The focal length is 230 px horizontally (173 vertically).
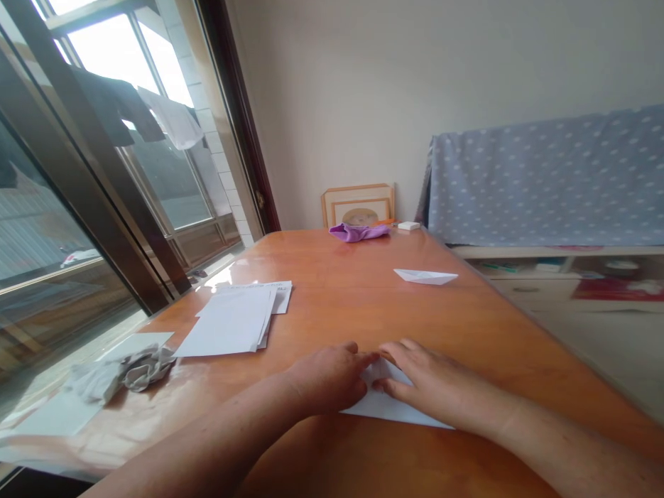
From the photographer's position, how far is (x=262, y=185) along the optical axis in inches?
53.38

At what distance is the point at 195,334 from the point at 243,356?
12.8 centimetres

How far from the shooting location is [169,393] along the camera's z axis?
310mm

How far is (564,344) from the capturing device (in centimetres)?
38.3

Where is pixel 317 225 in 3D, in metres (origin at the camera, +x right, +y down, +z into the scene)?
(-0.118, -0.225, 1.665)

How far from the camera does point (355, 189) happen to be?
5.260 feet

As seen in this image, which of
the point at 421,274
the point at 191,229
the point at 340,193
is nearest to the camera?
the point at 421,274

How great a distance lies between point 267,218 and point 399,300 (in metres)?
1.170

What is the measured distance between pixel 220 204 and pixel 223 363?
3.449 meters

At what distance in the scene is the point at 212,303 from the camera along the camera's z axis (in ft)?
1.736

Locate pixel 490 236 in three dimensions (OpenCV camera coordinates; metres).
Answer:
(0.912, -0.096, 1.440)

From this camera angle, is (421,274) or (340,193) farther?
(340,193)

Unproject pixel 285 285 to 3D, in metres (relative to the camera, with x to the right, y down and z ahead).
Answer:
(-0.131, 0.133, 0.604)

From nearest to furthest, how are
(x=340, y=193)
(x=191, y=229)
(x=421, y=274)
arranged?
(x=421, y=274)
(x=340, y=193)
(x=191, y=229)

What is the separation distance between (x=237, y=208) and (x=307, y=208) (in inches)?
19.21

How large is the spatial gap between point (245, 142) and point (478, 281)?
1.366m

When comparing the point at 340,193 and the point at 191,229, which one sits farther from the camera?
the point at 191,229

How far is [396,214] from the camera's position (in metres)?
1.618

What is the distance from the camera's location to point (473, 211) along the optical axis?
136.5 centimetres

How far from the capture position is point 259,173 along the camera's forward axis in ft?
4.324

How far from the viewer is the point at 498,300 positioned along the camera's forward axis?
50.3cm

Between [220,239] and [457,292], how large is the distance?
11.823 ft
